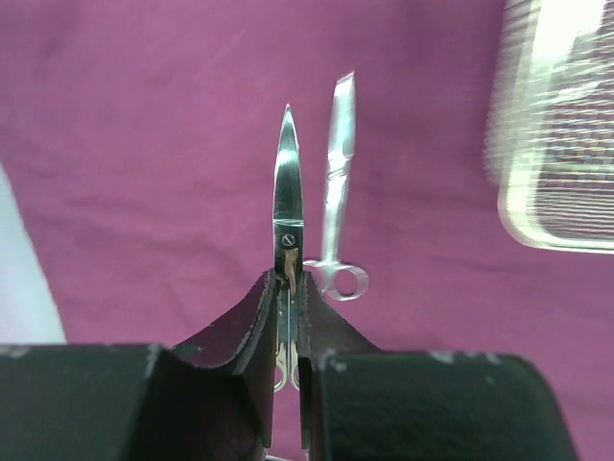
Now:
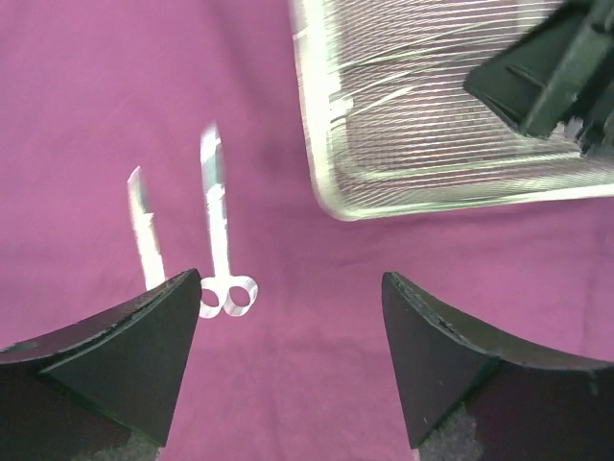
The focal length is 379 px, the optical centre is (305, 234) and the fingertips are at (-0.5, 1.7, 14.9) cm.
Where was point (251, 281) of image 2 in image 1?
[363, 273]
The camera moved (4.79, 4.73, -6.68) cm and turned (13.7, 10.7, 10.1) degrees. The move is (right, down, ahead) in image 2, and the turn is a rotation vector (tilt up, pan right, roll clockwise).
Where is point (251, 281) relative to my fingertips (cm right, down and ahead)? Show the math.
In image 1: (363, 273)
Lens distortion: small
Corrected for the turn = (363, 273) rotated by (-13.7, -10.7, -10.1) degrees = (307, 362)
Parallax in y = 362 − 281 = 81 px
Pixels from centre = 362 − 234 = 128 px
Depth = (focal length × move down − pixels from centre × move ahead) ÷ parallax = (379 × 4.73 − 128 × (-6.68)) ÷ 81 = (1792.67 − (-855.04)) ÷ 81 = 2647.71 ÷ 81 = 32.7 cm
Right of the camera = (x − centre x) × depth ÷ focal length = (251 − 305) × 32.7 ÷ 379 = -4.7 cm
Down from the camera = (y − centre y) × depth ÷ focal length = (281 − 234) × 32.7 ÷ 379 = 4.1 cm
Offset = (right, down, depth) − fingertips = (-4.7, 4.1, 32.7) − (-0.5, 1.7, 14.9) = (-4.2, 2.4, 17.8) cm
Between the fingers? no
